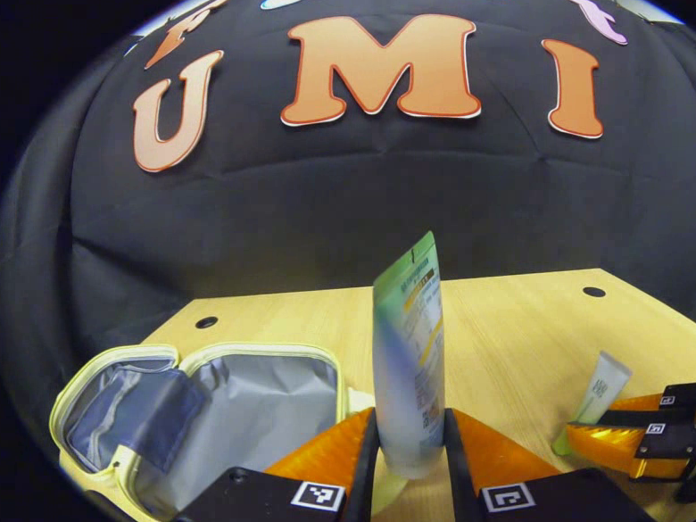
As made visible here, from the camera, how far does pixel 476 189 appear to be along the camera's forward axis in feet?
1.74

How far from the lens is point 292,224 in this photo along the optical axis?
609 mm

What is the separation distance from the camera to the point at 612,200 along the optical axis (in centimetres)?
46.8

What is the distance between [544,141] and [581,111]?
152 millimetres

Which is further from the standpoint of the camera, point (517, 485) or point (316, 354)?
point (316, 354)

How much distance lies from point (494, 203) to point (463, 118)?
219 mm

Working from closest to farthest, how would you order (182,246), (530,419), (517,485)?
(517,485) < (530,419) < (182,246)

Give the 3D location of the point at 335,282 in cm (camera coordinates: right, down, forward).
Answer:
(-2.9, 5.6, 66.7)

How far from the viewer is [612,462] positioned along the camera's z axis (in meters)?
0.08

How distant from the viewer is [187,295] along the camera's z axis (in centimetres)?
72.7

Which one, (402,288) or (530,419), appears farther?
(530,419)

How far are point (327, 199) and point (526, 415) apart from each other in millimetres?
546

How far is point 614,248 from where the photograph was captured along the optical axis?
51.1cm

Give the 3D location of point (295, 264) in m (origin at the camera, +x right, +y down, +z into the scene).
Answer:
(-0.122, 0.008, 0.656)

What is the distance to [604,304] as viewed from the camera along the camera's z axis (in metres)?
0.40

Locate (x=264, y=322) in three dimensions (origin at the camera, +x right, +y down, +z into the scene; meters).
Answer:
(-0.181, 0.141, 0.575)

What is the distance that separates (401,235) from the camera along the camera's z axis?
597 millimetres

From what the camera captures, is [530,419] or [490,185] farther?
[490,185]

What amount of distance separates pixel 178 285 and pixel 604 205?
1.16 m

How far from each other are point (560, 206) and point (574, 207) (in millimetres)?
41

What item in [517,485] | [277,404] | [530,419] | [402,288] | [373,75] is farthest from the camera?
[373,75]

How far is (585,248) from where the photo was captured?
21.04 inches

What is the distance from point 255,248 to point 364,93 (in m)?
0.44
